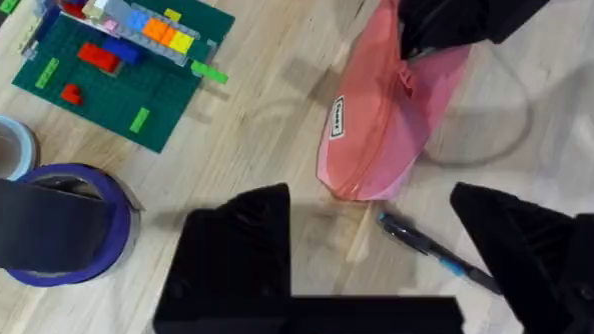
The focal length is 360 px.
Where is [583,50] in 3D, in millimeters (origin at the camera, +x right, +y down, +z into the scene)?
(309, -126, 401)

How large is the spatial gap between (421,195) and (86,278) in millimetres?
304

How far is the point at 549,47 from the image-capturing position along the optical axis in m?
0.399

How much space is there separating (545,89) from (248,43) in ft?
1.029

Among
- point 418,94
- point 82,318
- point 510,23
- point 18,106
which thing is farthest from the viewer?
point 18,106

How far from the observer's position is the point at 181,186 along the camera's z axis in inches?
13.46

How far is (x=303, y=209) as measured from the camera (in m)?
0.346

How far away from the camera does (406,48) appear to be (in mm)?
297

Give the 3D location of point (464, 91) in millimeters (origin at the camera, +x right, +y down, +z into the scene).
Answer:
(173, -78, 381)

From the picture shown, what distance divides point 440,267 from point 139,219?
11.15 inches

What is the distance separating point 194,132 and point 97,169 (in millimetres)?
92

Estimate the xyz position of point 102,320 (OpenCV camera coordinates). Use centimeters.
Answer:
(-17.0, 13.4, 31.5)

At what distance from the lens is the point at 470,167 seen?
0.366 metres

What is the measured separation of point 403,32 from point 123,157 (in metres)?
0.272

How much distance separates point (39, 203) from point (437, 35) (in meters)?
0.293

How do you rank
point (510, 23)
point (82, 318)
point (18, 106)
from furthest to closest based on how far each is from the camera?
point (18, 106) > point (82, 318) > point (510, 23)

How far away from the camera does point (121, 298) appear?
0.319 metres

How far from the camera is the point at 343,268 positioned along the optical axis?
1.110ft

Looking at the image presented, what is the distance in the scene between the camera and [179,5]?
37.4 cm

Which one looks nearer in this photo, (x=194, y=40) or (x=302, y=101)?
(x=194, y=40)

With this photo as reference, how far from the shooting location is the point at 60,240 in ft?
0.723

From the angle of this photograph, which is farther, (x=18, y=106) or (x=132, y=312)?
(x=18, y=106)

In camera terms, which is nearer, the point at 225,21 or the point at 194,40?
the point at 194,40
